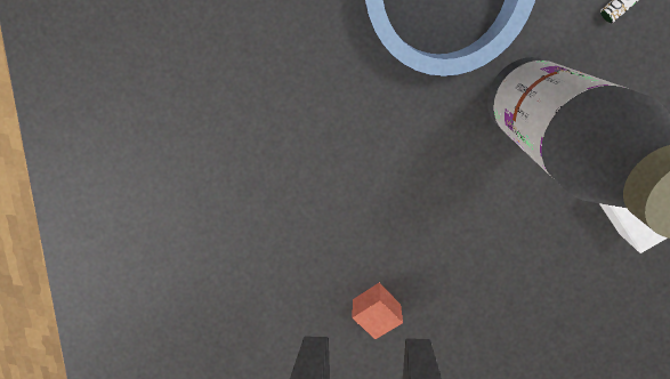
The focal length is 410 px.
1. If I'm looking through this camera, how far away is the bottle at pixel 612,146, in cm? Round it. Say it as you would aloud.
fifteen centimetres
2. Depth estimate for the block at pixel 377,311, please. Report lengths in cm. Round it. Say it as you would aloud.
thirty-two centimetres
3. Work out how far the surface at 105,117 is from the camera's viewpoint. Report lengths in cm. Round it. Say it as you would aloud.
twenty-nine centimetres
4. How far is the surface at 34,66 from me, looking through this camera, in cm? Round it. Say it as you would aloud.
twenty-eight centimetres
5. Between the surface at 380,234 and the surface at 540,90, which is at greater depth?
the surface at 380,234
6. does the surface at 505,35 sit further than 11 centimetres away from the lens
yep
